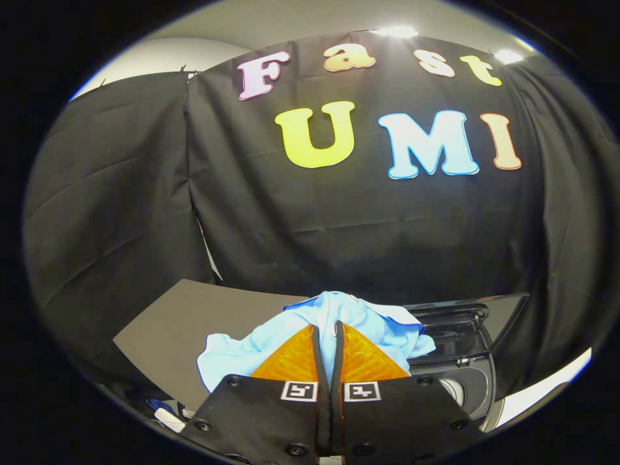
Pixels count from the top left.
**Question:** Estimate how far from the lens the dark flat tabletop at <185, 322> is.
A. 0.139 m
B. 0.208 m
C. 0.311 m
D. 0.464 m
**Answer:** C. 0.311 m

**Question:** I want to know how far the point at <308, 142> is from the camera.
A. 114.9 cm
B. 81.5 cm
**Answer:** B. 81.5 cm

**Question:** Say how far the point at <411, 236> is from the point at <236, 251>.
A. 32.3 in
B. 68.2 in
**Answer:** A. 32.3 in

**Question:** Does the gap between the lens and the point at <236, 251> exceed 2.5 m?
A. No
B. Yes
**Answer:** A. No

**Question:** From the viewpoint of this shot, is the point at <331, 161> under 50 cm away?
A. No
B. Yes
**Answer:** A. No

